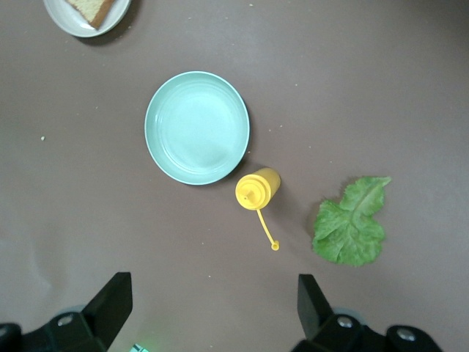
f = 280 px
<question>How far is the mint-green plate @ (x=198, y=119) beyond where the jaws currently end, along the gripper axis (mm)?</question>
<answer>~373 millimetres</answer>
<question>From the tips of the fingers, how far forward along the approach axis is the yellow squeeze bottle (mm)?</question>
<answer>~197 millimetres</answer>
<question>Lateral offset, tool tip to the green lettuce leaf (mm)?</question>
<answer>203 millimetres right</answer>
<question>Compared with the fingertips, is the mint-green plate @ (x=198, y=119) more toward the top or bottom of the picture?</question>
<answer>top</answer>
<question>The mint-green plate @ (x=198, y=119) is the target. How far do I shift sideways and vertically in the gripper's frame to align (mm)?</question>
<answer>56 millimetres left, then 124 millimetres up</answer>
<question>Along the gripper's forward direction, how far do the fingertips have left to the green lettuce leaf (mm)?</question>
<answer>~303 millimetres</answer>
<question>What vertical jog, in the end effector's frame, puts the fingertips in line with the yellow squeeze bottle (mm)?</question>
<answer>23 millimetres up</answer>
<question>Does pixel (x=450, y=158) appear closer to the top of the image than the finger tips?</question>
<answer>yes</answer>
